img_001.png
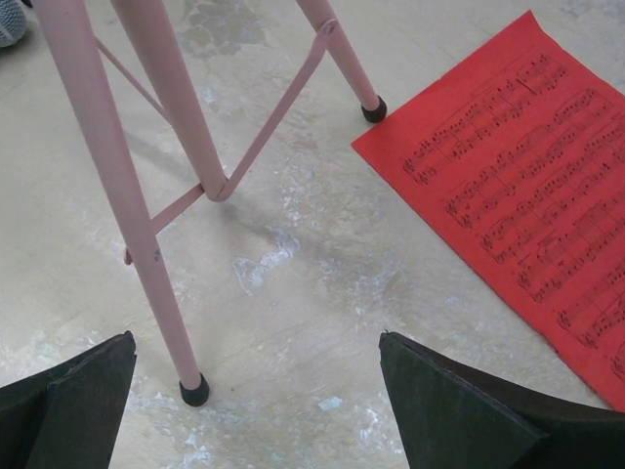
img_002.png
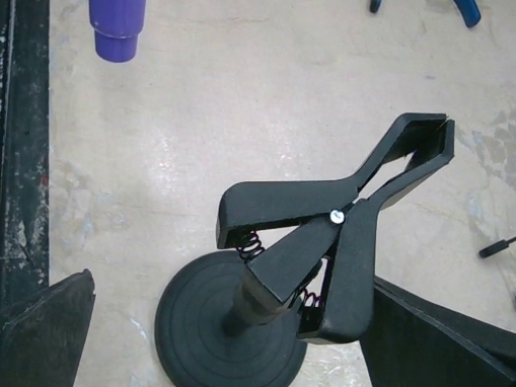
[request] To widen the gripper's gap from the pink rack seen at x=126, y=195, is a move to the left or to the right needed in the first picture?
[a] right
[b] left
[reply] [a]
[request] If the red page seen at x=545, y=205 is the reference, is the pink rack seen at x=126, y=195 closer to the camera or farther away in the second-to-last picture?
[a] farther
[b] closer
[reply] [b]
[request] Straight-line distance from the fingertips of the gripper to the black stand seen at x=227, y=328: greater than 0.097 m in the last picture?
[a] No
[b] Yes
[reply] [b]
